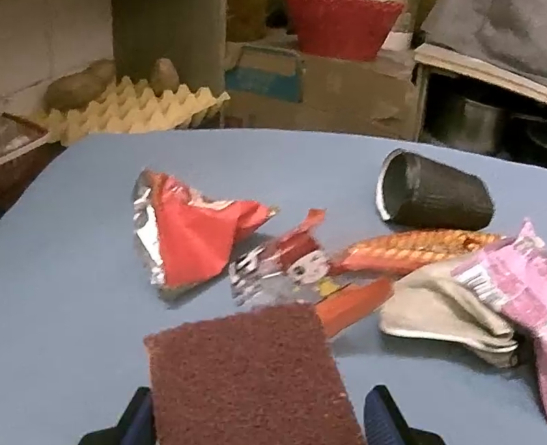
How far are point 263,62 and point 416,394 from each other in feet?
2.20

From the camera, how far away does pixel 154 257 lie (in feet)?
0.76

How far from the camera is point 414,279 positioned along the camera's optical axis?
24.5 centimetres

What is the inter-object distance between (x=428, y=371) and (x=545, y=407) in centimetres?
7.3

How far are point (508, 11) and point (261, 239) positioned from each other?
0.80 m

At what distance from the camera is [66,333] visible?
0.721ft

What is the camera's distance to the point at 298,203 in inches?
13.38

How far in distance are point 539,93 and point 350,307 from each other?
0.69 metres

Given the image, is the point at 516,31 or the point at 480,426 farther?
the point at 516,31

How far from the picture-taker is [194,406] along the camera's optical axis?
0.10 meters

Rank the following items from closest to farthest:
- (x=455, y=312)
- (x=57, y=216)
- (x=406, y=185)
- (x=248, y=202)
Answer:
1. (x=455, y=312)
2. (x=248, y=202)
3. (x=406, y=185)
4. (x=57, y=216)

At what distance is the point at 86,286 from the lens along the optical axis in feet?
0.83

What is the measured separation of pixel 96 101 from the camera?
70.8 cm

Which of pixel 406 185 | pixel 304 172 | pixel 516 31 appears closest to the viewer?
pixel 406 185

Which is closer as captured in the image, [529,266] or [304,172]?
[529,266]

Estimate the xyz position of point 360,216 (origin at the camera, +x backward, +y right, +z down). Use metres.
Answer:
(-0.330, 0.069, -0.006)

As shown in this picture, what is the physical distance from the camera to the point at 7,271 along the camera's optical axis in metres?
0.26

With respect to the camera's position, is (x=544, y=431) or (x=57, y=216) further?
(x=57, y=216)

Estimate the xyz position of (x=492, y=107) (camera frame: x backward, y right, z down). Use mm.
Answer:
(-787, 462, -257)

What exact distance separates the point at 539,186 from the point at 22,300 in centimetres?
51.5

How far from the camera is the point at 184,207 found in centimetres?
25.1

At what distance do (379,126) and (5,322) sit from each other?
623 millimetres

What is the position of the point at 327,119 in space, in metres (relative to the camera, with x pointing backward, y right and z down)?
(-0.730, 0.095, -0.183)
